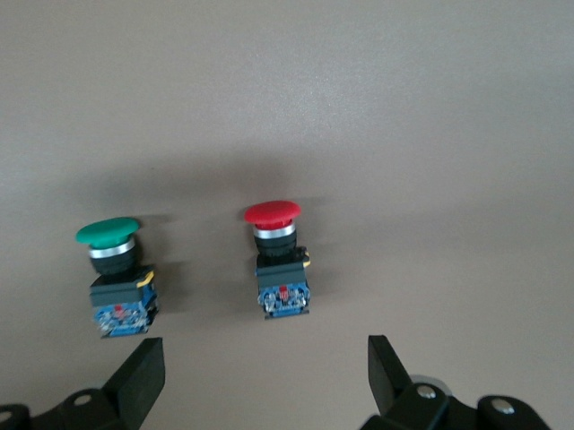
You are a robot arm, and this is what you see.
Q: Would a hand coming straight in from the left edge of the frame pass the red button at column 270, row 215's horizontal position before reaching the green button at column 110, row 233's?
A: no
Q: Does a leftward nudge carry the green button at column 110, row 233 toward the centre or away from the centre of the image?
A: away from the centre
